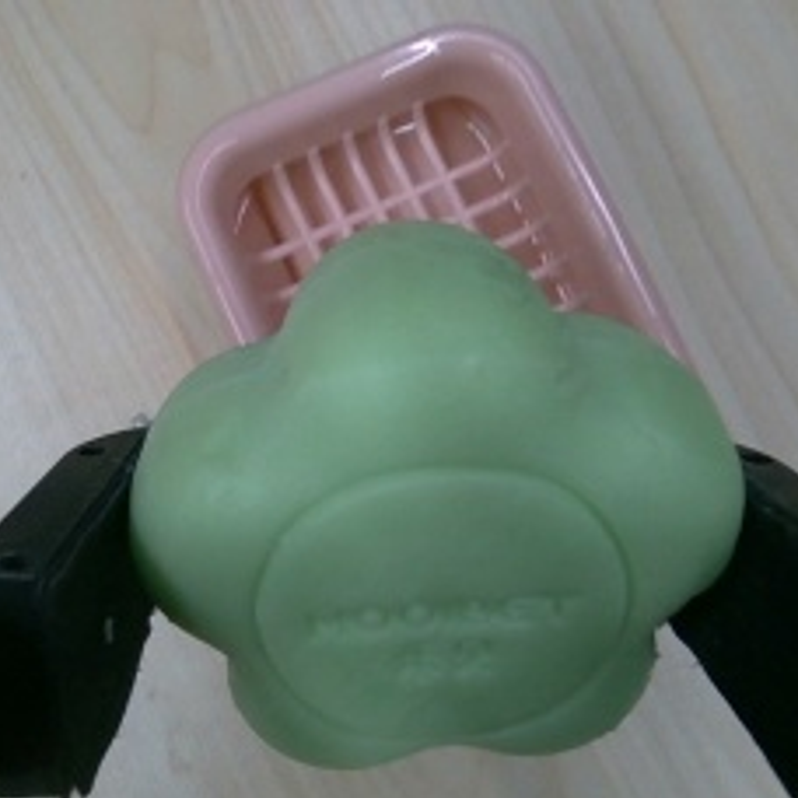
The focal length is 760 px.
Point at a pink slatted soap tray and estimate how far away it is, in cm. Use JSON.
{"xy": [295, 166], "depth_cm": 16.6}
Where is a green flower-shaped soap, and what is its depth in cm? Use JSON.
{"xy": [432, 526], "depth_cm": 6.7}
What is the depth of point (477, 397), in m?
0.064
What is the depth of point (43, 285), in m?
0.188
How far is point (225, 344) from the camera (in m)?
0.187
